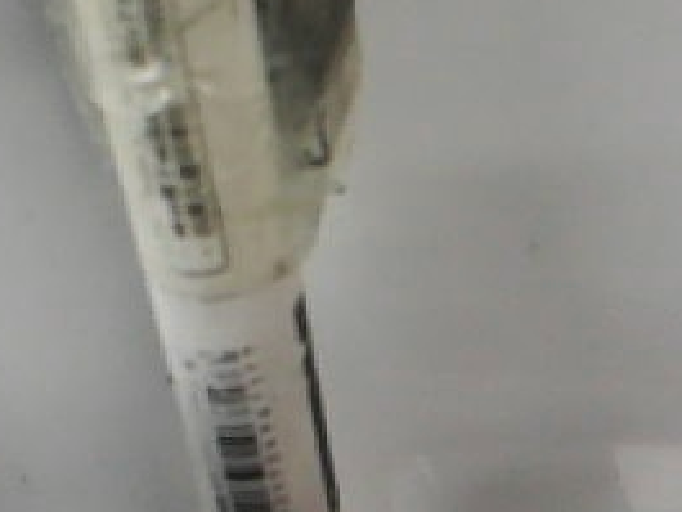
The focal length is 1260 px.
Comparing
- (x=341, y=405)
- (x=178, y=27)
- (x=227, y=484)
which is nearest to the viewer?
(x=178, y=27)

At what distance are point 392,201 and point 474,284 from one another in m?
0.01

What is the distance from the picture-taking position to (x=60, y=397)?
0.14 meters

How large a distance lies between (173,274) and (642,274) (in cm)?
5.7

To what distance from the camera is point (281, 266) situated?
117 millimetres

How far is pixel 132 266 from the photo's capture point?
0.452ft

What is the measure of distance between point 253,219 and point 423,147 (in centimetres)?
2.8

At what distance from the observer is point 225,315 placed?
4.53 inches

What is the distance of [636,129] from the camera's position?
13.4 cm

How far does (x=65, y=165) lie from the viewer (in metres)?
0.13

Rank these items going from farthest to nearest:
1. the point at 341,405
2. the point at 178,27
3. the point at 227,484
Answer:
1. the point at 341,405
2. the point at 227,484
3. the point at 178,27

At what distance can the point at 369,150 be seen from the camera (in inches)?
5.23

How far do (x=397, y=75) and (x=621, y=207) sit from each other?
0.097 feet

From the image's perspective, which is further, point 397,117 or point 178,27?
point 397,117

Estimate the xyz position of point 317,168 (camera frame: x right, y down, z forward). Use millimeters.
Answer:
(-2, -8, 120)

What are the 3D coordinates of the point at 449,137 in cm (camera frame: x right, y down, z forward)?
(1.1, -1.3, 13.3)

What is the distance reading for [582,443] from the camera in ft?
0.50

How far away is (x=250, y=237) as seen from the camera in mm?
113

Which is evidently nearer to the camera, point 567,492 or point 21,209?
point 21,209

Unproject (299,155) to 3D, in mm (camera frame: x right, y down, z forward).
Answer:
(-4, -9, 116)

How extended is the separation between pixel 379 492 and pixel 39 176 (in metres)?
0.06

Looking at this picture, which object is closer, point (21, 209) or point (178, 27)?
point (178, 27)

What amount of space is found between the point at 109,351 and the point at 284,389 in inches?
1.16
